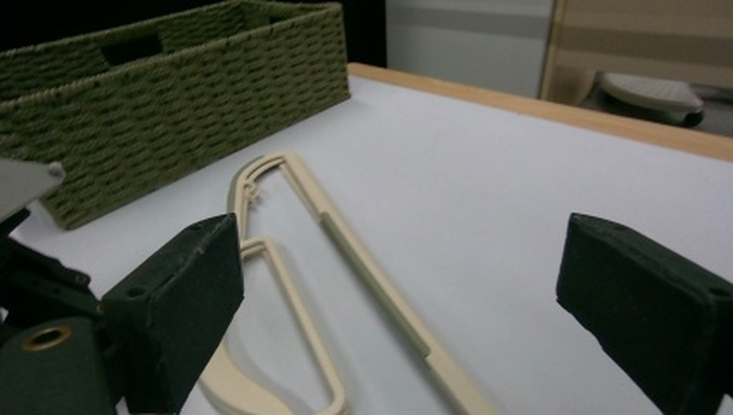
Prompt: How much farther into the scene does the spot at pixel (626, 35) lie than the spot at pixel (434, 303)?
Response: 933 mm

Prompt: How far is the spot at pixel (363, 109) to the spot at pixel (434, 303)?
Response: 328 mm

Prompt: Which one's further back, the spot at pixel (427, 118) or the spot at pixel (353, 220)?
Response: the spot at pixel (427, 118)

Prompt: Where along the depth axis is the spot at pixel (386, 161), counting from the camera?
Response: 392 mm

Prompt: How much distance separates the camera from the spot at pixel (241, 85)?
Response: 418 mm

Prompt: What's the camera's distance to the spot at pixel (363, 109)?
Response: 505 mm

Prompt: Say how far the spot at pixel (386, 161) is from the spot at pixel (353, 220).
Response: 97 mm

